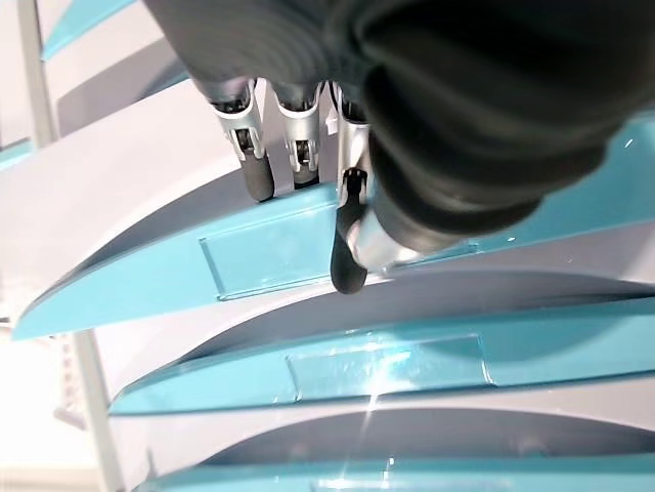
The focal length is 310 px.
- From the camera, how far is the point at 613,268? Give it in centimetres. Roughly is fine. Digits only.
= 12
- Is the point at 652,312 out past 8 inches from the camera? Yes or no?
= no
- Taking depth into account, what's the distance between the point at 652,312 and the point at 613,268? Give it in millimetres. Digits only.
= 22
